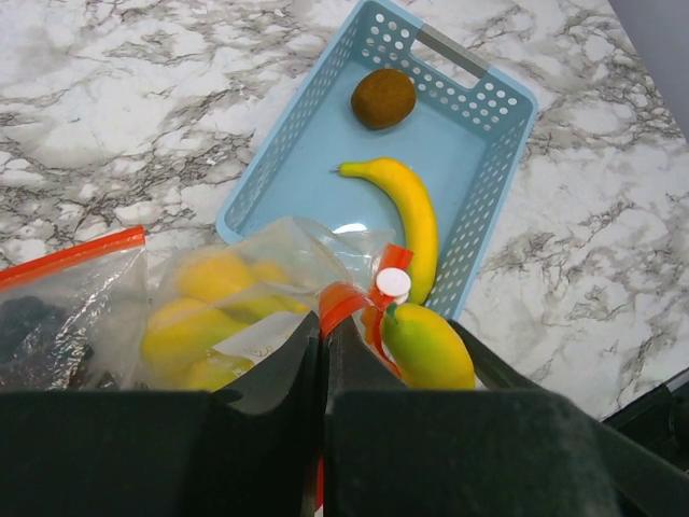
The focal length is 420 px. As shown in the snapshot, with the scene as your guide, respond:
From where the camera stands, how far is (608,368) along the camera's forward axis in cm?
47.1

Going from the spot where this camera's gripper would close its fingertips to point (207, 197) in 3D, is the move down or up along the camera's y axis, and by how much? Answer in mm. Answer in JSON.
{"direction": "up", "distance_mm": 82}

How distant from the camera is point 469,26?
1.794ft

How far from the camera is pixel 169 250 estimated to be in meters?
0.382

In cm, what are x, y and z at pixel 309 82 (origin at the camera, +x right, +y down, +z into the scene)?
(-3.4, -15.8, 36.6)

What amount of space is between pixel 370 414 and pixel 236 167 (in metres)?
0.416

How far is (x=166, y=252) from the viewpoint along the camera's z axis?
38.1cm

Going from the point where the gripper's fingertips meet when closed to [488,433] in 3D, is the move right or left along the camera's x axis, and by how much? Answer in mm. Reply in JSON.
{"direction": "right", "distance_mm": 18}

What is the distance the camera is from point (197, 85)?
0.429 m

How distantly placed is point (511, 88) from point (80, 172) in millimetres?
423

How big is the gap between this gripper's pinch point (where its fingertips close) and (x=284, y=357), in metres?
0.053

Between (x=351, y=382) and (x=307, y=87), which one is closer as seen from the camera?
(x=351, y=382)

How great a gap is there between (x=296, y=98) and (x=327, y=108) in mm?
104

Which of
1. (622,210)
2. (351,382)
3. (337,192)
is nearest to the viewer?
(351,382)

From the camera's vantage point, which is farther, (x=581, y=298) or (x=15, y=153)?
(x=581, y=298)

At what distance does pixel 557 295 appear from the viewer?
0.477 meters

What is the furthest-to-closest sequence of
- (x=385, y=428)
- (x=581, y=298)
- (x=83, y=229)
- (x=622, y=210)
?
1. (x=622, y=210)
2. (x=581, y=298)
3. (x=83, y=229)
4. (x=385, y=428)

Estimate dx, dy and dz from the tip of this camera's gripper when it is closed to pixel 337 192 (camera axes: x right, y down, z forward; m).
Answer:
(-0.004, -0.093, 0.288)

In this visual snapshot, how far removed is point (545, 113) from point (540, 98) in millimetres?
22

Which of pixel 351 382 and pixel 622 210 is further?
pixel 622 210

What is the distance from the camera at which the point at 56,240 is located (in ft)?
1.186

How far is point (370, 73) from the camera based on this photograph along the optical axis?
0.440 metres

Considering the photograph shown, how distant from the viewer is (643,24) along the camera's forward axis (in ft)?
2.078

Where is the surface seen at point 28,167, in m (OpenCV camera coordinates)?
(-0.283, -0.086, 0.369)

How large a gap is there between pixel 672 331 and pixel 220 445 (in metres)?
0.625

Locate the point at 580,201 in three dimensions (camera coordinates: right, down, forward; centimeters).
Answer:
(28.9, -7.7, 52.0)

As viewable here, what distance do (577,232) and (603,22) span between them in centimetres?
35.3
